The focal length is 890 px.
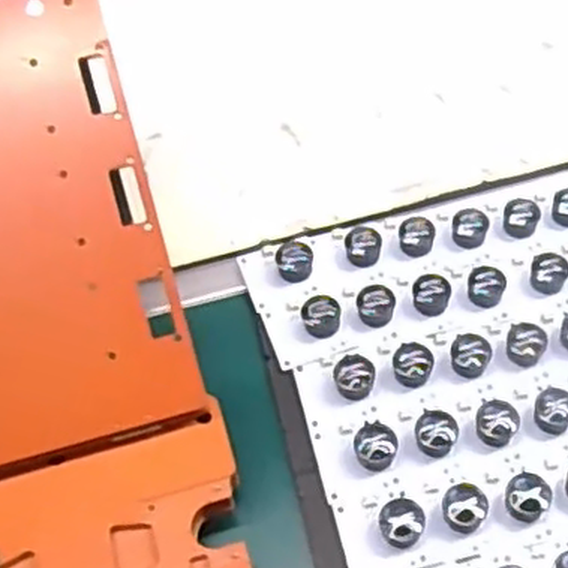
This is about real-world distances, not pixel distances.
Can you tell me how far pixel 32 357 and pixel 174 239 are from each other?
148mm

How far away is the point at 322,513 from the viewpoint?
45.9 cm

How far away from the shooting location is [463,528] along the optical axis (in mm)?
449

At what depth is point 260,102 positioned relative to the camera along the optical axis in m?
0.628

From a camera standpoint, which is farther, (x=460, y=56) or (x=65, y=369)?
(x=460, y=56)

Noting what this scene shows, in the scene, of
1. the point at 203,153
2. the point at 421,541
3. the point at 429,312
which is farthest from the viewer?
the point at 203,153

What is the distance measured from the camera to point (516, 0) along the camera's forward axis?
69.5 centimetres

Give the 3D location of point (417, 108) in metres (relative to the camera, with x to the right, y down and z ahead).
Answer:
(0.094, -0.122, 0.621)

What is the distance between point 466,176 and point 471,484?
0.225 meters

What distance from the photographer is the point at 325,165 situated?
60.0 cm

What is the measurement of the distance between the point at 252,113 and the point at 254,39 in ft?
0.230

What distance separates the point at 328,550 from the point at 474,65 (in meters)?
0.371

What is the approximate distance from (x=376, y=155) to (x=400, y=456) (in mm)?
221

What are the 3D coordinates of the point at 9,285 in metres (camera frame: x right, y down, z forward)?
(-0.136, 0.001, 0.452)

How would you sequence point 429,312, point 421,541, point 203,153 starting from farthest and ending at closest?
1. point 203,153
2. point 429,312
3. point 421,541

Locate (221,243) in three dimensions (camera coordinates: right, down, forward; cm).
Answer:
(-3.9, -2.5, 56.9)

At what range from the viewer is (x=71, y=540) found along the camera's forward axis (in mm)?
432

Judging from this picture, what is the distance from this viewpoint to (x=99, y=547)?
1.406 feet

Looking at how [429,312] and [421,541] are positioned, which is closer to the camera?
[421,541]

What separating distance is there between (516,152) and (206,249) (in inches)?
8.76

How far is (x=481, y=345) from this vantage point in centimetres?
49.4

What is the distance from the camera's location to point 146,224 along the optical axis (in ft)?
1.515

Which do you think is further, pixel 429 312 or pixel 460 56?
pixel 460 56
